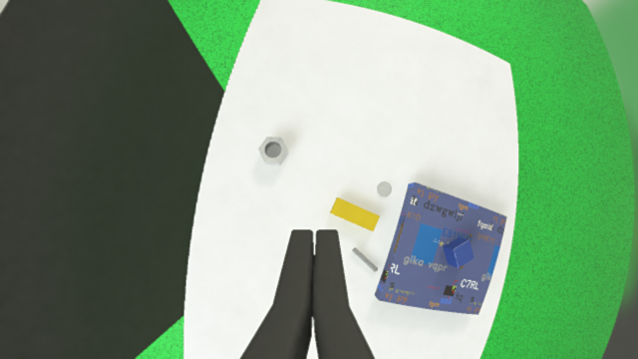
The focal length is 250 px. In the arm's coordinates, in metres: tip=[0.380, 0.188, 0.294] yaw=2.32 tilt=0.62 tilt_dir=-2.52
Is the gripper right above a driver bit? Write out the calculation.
Driver bit: pixel (365, 259)
Spot straight below the gripper: (306, 218)
Error right in the picture ≈ 0.088 m
Error up in the picture ≈ -0.064 m
Picture right, in the arm's axes = (cos(yaw), sin(yaw)) = (cos(2.32), sin(2.32)) = (-0.681, 0.732)
Picture up, in the arm's axes = (-sin(yaw), cos(yaw)) = (-0.732, -0.681)
Move = error right × picture right + error up × picture up = 0.088 × (-0.681, 0.732) + (-0.064) × (-0.732, -0.681) = (-0.013, 0.108) m
Goal = tip + move = (0.380, 0.188) + (-0.013, 0.108) = (0.367, 0.296) m
Length of the move = √((-0.013)² + 0.108²) = 0.109 m
Lined up (within 0.02 m)? 0.109 ≥ 0.02, so no
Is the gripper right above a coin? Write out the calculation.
Coin: pixel (384, 188)
Spot straight below the gripper: (306, 218)
Error right in the picture ≈ 0.120 m
Error up in the picture ≈ 0.044 m
Picture right, in the arm's axes = (cos(yaw), sin(yaw)) = (cos(2.32), sin(2.32)) = (-0.681, 0.732)
Picture up, in the arm's axes = (-sin(yaw), cos(yaw)) = (-0.732, -0.681)
Move = error right × picture right + error up × picture up = 0.120 × (-0.681, 0.732) + 0.044 × (-0.732, -0.681) = (-0.114, 0.058) m
Goal = tip + move = (0.380, 0.188) + (-0.114, 0.058) = (0.266, 0.246) m
Length of the move = √((-0.114)² + 0.058²) = 0.128 m
Lined up (within 0.02 m)? 0.128 ≥ 0.02, so no
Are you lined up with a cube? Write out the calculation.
Cube: pixel (458, 252)
Spot straight below the gripper: (306, 218)
Error right in the picture ≈ 0.219 m
Error up in the picture ≈ -0.056 m
Picture right, in the arm's axes = (cos(yaw), sin(yaw)) = (cos(2.32), sin(2.32)) = (-0.681, 0.732)
Picture up, in the arm's axes = (-sin(yaw), cos(yaw)) = (-0.732, -0.681)
Move = error right × picture right + error up × picture up = 0.219 × (-0.681, 0.732) + (-0.056) × (-0.732, -0.681) = (-0.108, 0.198) m
Goal = tip + move = (0.380, 0.188) + (-0.108, 0.198) = (0.272, 0.386) m
Length of the move = √((-0.108)² + 0.198²) = 0.226 m
Lined up (within 0.02 m)? 0.226 ≥ 0.02, so no
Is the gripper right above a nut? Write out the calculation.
Nut: pixel (271, 143)
Spot straight below the gripper: (306, 218)
Error right in the picture ≈ -0.053 m
Error up in the picture ≈ 0.112 m
Picture right, in the arm's axes = (cos(yaw), sin(yaw)) = (cos(2.32), sin(2.32)) = (-0.681, 0.732)
Picture up, in the arm's axes = (-sin(yaw), cos(yaw)) = (-0.732, -0.681)
Move = error right × picture right + error up × picture up = -0.053 × (-0.681, 0.732) + 0.112 × (-0.732, -0.681) = (-0.046, -0.115) m
Goal = tip + move = (0.380, 0.188) + (-0.046, -0.115) = (0.334, 0.073) m
Length of the move = √((-0.046)² + (-0.115)²) = 0.124 m
Lined up (within 0.02 m)? 0.124 ≥ 0.02, so no
